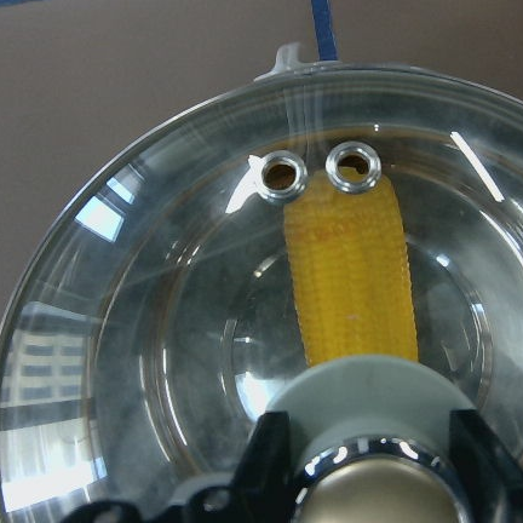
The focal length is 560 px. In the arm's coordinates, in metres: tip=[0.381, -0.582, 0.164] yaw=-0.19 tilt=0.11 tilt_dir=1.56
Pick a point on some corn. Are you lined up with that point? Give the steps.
Corn: at (354, 280)
Spot straight below the gripper: (368, 439)
Offset right in the image ≈ -0.003 m
Offset up in the image ≈ 0.040 m
Image right, in the arm's axes = (cos(yaw), sin(yaw)) = (cos(-0.19), sin(-0.19)) = (0.982, -0.189)
Image up, in the arm's axes = (-sin(yaw), cos(yaw)) = (0.189, 0.982)
Move = offset right · image right + offset up · image up = -0.003 · (0.982, -0.189) + 0.040 · (0.189, 0.982) = (0.005, 0.040) m
Goal = tip + move = (0.381, -0.582) + (0.005, 0.040) = (0.386, -0.542) m
Distance to move = √(0.005² + 0.040²) = 0.040 m
Lined up (within 0.02 m)? 0.040 ≥ 0.02, so no
